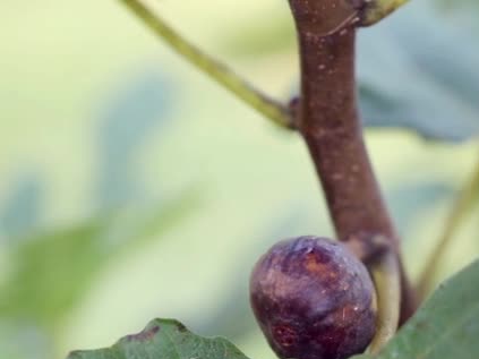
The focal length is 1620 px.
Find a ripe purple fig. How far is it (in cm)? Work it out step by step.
Location: (314, 301)
Edge pixels: (275, 245), (350, 356)
Span in pixels = √((350 − 275)² + (356 − 245)²) = 134 px
Physical span ≈ 4.0 cm
Distance from the camera = focal length × physical span ÷ span in pixels = 1620 × 4.0 ÷ 134 = 48.4 cm
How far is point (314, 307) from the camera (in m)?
0.48
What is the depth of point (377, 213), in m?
0.55
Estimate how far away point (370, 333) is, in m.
0.49
